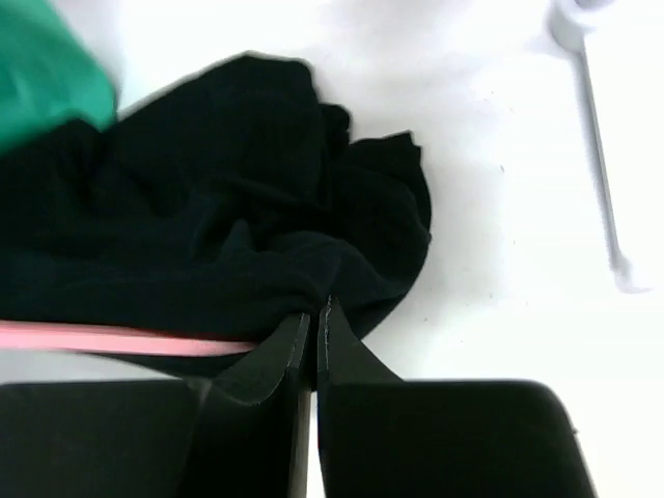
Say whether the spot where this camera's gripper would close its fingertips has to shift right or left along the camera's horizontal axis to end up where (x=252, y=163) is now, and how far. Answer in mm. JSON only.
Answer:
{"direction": "left", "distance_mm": 60}

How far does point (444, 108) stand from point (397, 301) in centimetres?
15.8

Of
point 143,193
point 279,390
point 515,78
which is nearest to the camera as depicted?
point 279,390

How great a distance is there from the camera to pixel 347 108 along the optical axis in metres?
0.344

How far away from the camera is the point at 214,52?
0.429 metres

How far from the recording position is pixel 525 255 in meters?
0.263

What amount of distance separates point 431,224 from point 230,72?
0.784 ft

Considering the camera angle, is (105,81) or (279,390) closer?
(279,390)

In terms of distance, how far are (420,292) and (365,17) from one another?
247 millimetres

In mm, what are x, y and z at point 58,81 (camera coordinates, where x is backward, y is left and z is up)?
(-465, 316, 196)

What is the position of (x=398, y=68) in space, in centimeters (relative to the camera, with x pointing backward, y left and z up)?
(-33.2, -5.3, 14.9)

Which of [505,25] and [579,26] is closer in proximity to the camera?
[579,26]

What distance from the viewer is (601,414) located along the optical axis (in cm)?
22.9

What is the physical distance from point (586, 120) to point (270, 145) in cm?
22.4

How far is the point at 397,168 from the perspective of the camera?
0.969ft

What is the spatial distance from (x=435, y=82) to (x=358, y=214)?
4.96 inches

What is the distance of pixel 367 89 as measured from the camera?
0.340m

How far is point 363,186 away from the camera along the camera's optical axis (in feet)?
0.941

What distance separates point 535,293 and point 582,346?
1.55 inches

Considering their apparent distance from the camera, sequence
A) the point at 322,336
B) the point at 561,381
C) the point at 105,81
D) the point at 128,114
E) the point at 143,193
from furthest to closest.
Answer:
the point at 105,81, the point at 128,114, the point at 143,193, the point at 561,381, the point at 322,336

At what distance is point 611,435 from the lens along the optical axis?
225 millimetres

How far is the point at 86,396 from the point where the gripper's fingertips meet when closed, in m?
0.117

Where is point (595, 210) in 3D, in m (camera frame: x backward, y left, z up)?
(-0.253, -0.162, 0.026)

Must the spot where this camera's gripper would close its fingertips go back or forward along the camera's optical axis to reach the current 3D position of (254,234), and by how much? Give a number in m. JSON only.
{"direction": "forward", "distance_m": 0.132}

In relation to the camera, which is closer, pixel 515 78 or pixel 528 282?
pixel 528 282

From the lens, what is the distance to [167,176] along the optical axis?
14.26 inches

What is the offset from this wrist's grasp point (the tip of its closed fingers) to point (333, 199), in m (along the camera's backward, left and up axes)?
(-0.145, -0.005, 0.057)
